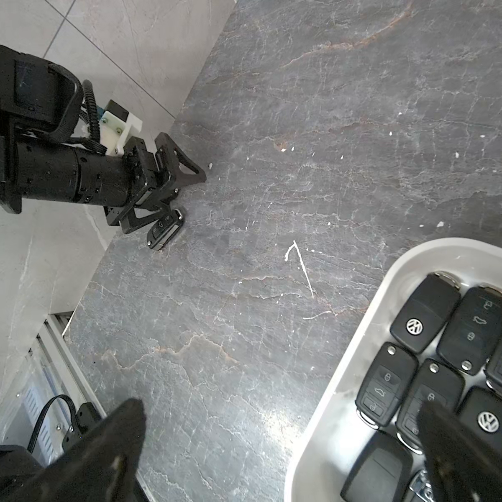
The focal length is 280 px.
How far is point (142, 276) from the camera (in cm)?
45.2
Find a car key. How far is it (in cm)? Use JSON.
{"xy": [423, 314], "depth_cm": 24.1}
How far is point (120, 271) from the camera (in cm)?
48.1
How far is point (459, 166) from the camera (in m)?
0.277
